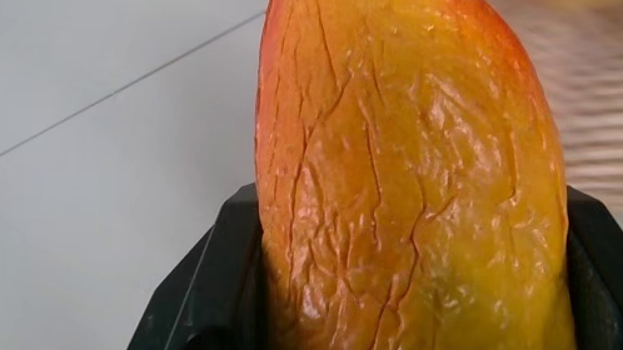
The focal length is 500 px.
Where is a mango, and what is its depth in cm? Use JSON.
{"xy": [410, 181], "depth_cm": 6.2}
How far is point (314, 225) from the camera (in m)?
0.064
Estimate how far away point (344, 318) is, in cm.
6.1
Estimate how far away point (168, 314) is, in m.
0.060
